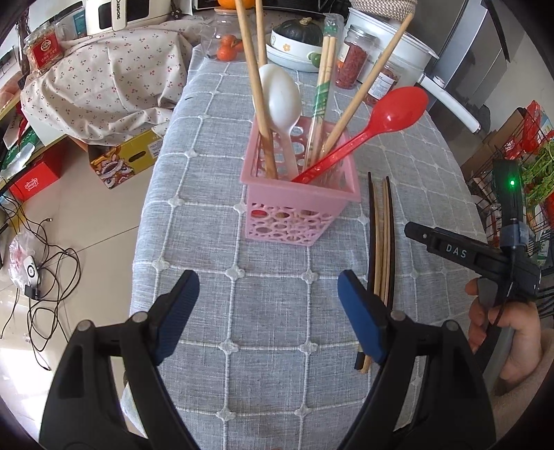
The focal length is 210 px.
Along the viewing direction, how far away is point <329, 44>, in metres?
about 0.116 metres
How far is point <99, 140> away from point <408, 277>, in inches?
about 28.0 inches
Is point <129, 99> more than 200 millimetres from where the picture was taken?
yes
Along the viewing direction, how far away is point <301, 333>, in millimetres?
about 173 millimetres
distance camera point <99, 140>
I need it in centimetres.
about 41.4 centimetres
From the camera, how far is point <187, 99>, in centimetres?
about 28.8 centimetres
